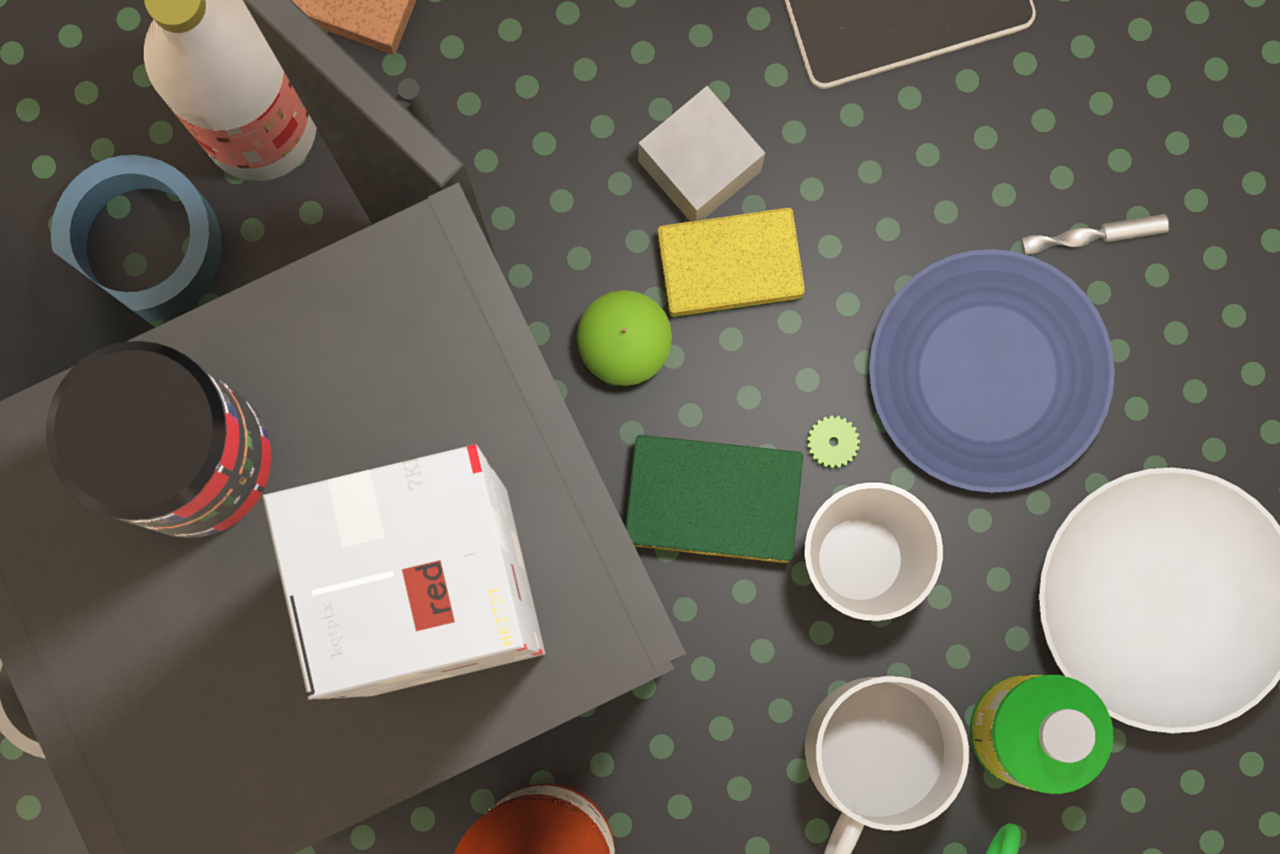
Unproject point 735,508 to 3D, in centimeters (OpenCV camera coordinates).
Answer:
(6.0, 5.1, 156.1)

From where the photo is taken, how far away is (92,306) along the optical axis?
1.365m

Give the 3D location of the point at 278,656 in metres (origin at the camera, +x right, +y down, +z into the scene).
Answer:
(-0.149, 0.094, 1.018)

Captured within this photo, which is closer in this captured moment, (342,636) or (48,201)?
(342,636)

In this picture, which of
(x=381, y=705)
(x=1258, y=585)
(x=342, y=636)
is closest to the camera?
(x=342, y=636)

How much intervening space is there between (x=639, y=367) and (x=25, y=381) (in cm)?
45.7

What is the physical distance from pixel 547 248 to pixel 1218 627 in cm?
49.4

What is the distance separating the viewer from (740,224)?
158.3cm

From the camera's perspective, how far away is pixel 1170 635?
62.20 inches

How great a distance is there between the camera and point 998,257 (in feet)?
5.208

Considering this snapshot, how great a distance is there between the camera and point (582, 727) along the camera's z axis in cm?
157.8

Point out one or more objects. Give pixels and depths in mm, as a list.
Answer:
- sponge (714,498): 1561 mm

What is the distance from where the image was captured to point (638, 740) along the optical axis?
1.577m

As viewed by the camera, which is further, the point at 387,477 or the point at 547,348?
the point at 547,348

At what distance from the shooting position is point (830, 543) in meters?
1.586

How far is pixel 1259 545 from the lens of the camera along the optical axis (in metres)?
1.563

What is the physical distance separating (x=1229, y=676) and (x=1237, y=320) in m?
0.231

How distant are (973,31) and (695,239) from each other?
0.231 m
